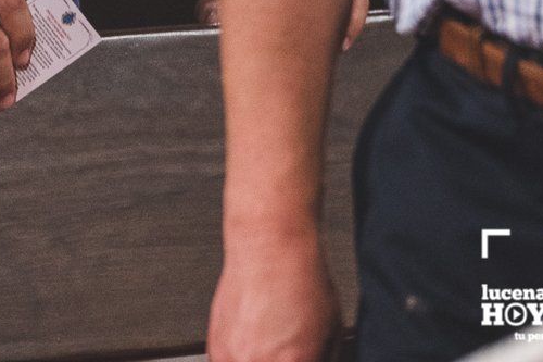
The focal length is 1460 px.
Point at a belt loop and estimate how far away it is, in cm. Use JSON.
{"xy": [510, 75], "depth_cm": 94.3}
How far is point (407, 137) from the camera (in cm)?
99.1
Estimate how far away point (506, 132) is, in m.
0.945
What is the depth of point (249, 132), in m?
1.052
